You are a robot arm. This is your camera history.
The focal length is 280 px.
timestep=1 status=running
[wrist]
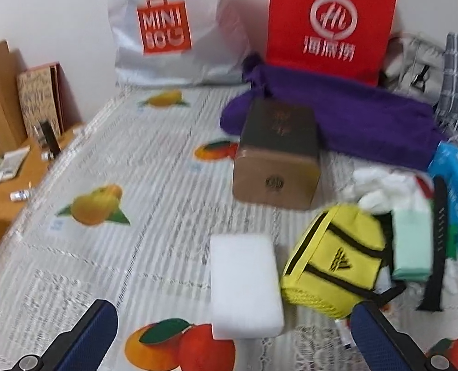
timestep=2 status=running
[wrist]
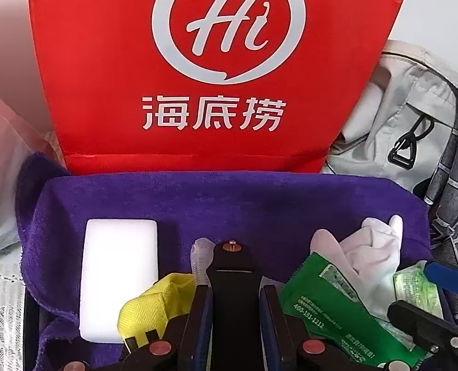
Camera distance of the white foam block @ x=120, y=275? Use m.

Approx. 0.151 m

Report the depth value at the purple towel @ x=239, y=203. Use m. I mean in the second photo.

Approx. 0.232 m

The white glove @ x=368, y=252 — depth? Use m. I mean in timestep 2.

Approx. 0.193 m

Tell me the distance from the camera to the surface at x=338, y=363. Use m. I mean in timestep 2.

Approx. 0.063 m

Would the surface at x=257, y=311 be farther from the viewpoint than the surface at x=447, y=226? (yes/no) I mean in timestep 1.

No

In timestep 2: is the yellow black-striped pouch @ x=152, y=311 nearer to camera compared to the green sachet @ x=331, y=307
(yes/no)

Yes

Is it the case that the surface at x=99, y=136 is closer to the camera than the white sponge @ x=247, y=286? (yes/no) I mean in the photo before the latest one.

No

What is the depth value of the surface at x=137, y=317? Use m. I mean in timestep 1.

Approx. 0.197 m

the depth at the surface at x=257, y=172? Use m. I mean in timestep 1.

Approx. 0.263 m

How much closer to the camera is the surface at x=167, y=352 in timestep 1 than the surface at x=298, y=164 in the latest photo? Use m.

0.061 m

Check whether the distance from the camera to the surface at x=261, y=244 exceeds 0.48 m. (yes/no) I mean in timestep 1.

No

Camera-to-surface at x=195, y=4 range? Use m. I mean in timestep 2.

Approx. 0.126 m

